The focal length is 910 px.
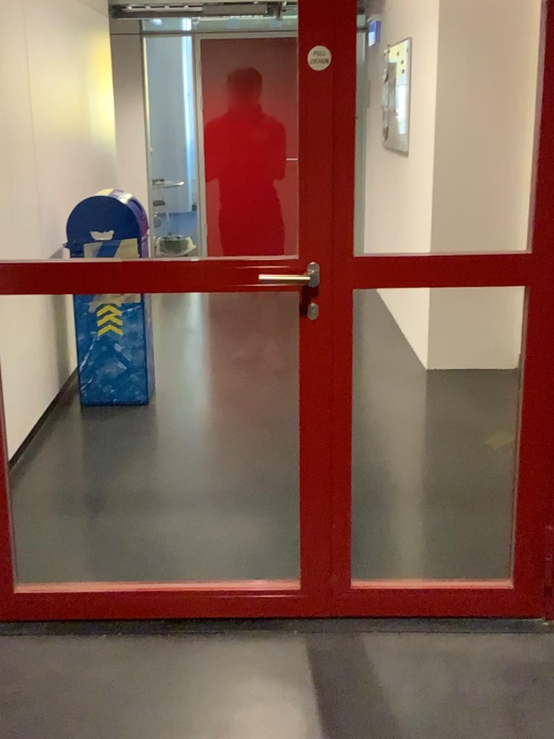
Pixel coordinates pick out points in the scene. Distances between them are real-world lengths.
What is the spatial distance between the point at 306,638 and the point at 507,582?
0.65 meters

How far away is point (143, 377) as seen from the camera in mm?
4758

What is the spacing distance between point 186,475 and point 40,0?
232 centimetres

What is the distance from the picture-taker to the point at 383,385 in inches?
184

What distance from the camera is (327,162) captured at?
7.84ft

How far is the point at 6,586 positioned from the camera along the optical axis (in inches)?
107

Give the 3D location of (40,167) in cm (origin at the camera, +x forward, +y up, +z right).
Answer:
(428, 96, -112)

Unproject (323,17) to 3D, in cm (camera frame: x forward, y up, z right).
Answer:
(229, 89, 12)

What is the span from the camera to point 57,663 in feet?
8.37

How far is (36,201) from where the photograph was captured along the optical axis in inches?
166

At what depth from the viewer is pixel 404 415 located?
14.5 feet

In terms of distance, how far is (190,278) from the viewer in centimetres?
248

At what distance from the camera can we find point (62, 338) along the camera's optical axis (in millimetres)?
4745

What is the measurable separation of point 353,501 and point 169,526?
0.74 m

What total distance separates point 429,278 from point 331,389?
1.35 feet

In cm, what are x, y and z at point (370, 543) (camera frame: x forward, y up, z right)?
(325, -61, 33)

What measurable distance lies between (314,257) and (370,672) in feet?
3.72
